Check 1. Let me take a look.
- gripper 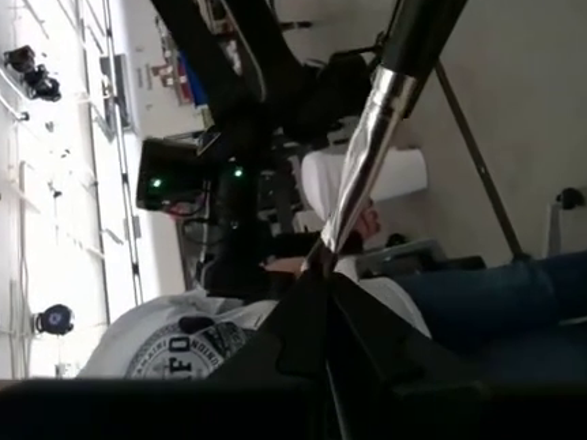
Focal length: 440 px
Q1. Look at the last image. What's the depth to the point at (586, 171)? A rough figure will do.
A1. Estimated at 4 feet.

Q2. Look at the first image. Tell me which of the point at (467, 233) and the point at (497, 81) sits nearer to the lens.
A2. I'd say the point at (497, 81).

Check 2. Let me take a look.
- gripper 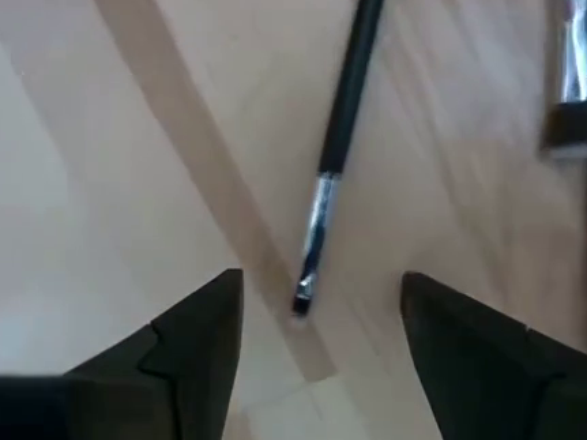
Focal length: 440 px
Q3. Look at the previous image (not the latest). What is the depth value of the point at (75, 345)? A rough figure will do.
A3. Estimated at 14 feet.

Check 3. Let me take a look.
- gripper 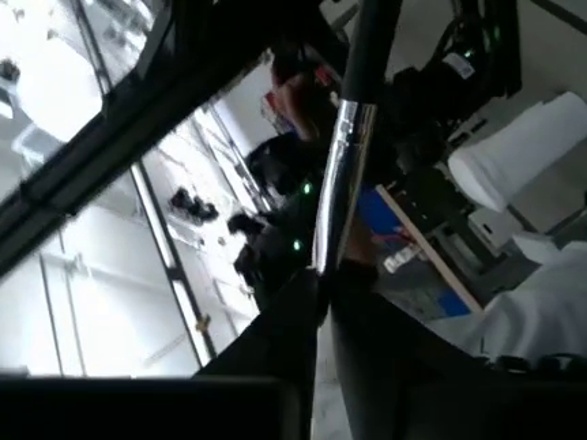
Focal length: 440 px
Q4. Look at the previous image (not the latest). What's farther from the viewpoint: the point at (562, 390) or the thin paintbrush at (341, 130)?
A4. My answer is the thin paintbrush at (341, 130).

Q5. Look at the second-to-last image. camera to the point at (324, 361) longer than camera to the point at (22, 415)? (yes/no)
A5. Yes.

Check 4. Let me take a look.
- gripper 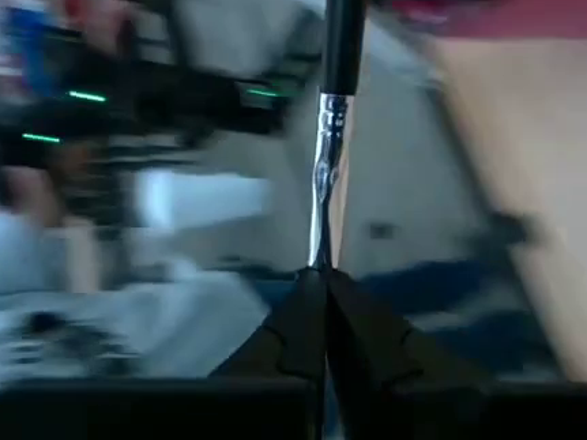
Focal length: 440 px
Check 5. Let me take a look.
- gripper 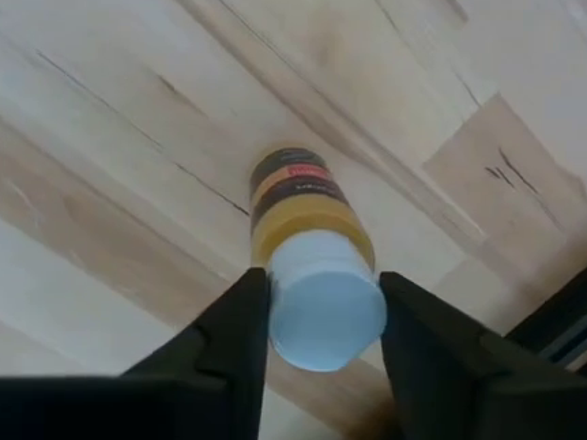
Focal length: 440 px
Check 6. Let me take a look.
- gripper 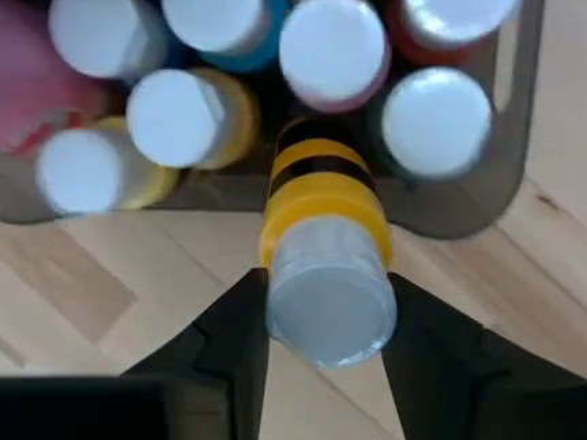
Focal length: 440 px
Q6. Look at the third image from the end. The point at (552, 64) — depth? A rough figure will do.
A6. Maybe 1 foot.

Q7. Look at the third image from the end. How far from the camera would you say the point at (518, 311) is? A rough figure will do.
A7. Approximately 1 foot.

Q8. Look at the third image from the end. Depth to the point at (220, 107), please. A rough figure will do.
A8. Approximately 2 feet.

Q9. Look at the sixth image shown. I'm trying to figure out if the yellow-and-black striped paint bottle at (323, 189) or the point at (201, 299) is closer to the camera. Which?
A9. The yellow-and-black striped paint bottle at (323, 189) is closer.

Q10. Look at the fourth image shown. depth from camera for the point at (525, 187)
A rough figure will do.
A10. Around 1 foot.

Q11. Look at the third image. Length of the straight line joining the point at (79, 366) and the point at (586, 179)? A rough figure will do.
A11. I get 11 feet.

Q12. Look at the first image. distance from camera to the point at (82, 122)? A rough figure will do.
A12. Maybe 15 feet.

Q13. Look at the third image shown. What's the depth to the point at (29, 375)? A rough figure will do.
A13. Maybe 8 feet.

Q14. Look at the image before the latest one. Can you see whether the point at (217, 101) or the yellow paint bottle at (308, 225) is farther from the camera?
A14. Farther: the point at (217, 101)

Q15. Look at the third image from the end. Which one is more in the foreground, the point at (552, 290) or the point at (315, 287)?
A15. It looks like the point at (315, 287) is nearer.

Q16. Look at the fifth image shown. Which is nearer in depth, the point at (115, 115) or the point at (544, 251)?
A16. The point at (115, 115) is closest.

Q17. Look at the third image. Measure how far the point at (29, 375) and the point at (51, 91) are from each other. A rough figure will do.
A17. Close to 8 feet.

